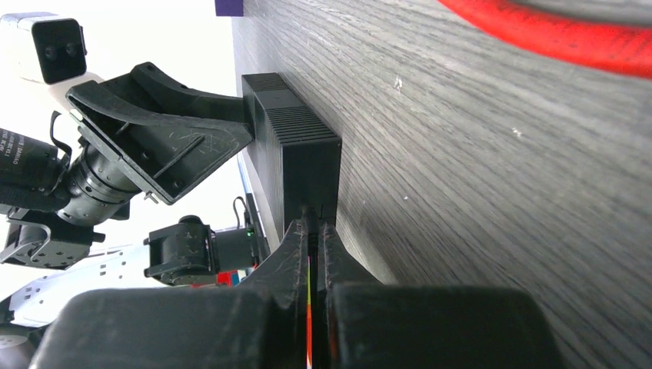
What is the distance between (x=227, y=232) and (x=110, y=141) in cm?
29.3

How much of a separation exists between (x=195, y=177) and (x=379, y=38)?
18.8 cm

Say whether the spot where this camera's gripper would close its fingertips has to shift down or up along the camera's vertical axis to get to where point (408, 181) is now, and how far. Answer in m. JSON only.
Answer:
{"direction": "up", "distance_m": 0.020}

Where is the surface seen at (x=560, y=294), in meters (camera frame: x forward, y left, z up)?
(0.060, -0.043, -0.019)

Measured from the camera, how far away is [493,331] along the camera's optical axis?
32mm

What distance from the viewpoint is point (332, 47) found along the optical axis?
147 millimetres

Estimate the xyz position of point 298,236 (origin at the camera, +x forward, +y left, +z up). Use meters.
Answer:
(0.118, 0.008, -0.017)

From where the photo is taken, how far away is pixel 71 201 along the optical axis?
289mm

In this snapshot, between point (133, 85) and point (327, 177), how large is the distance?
210 mm

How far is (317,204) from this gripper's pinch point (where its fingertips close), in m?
0.021

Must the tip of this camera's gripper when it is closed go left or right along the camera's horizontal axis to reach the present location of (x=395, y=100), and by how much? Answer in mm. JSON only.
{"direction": "right", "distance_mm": 26}

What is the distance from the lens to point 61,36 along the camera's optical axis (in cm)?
23.8

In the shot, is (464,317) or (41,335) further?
(41,335)

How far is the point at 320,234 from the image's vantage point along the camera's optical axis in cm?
12.3

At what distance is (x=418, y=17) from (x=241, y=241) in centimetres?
44.7

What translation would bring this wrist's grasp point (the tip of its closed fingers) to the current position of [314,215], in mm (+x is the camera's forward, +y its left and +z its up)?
(1, 0, 6)

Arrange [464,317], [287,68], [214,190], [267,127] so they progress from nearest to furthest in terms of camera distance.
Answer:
[464,317] < [267,127] < [287,68] < [214,190]

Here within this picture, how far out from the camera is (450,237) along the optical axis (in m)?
0.087

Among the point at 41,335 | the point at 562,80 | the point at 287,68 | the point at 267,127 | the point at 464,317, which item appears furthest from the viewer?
the point at 41,335

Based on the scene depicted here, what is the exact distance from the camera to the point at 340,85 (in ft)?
0.473

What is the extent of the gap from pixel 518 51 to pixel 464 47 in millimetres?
15

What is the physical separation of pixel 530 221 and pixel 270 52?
25.8cm

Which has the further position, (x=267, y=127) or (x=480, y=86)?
(x=267, y=127)

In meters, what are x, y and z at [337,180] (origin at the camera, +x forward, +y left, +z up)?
(0.163, -0.007, 0.004)

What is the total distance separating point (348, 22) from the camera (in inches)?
5.03

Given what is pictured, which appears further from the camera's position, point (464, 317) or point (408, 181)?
point (408, 181)

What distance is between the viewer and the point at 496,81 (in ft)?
0.219
